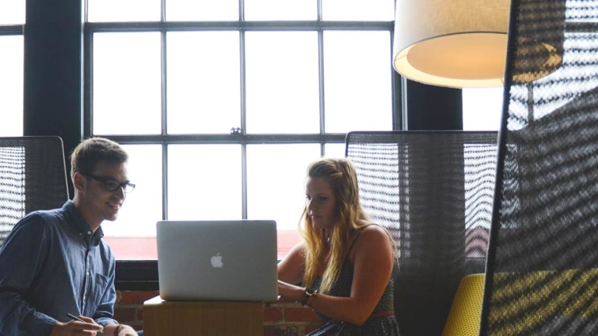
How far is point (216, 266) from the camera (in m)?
1.96
